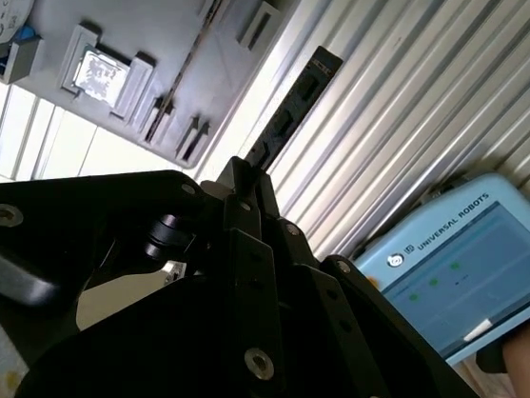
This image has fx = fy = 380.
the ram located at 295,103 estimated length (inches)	2.0
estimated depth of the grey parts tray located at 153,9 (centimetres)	28.8
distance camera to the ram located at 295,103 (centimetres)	13.5
